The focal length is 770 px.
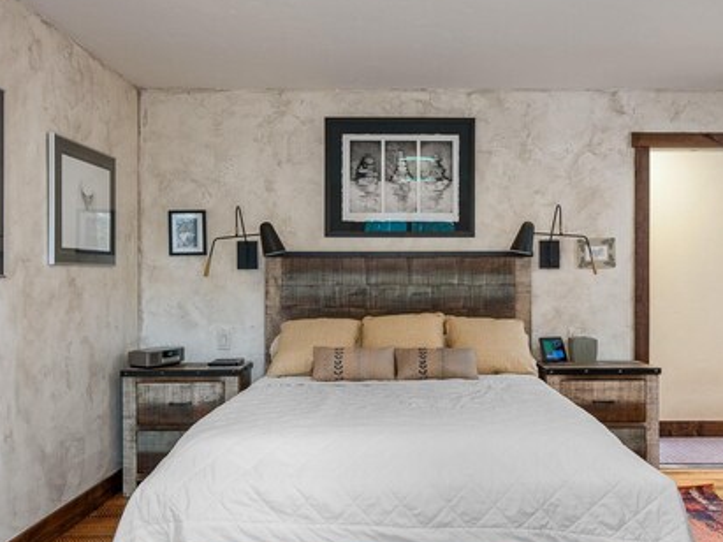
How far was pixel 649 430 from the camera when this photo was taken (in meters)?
4.43

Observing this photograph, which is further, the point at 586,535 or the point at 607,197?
the point at 607,197

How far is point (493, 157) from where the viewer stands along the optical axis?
5032mm

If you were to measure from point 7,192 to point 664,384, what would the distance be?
16.6ft

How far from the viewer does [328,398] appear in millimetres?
3406

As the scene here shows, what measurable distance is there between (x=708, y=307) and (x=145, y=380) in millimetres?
4523

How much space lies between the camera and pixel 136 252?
510cm

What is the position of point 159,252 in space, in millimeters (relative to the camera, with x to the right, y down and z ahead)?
(-1318, -117, 5127)

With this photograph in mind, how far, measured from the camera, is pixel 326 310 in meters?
4.93

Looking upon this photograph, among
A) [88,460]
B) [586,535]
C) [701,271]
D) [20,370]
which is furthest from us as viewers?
[701,271]

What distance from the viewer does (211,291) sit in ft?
16.8

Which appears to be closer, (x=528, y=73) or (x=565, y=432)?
(x=565, y=432)

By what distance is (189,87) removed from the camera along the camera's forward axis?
509 centimetres

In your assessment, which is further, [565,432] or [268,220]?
[268,220]

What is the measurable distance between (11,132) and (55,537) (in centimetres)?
196

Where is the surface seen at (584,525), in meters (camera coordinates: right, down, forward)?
(0.70, 0.80, 2.34)

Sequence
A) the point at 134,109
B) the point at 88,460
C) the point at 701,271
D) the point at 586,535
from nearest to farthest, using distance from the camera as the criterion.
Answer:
the point at 586,535 → the point at 88,460 → the point at 134,109 → the point at 701,271

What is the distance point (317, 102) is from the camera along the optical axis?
5.09 metres

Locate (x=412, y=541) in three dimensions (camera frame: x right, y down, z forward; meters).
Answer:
(0.16, 0.85, 2.39)

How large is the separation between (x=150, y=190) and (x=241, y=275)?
0.81m

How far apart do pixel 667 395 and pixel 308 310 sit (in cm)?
326

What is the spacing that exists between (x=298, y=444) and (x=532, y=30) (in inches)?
97.0

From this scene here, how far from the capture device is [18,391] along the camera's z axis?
3.55 meters
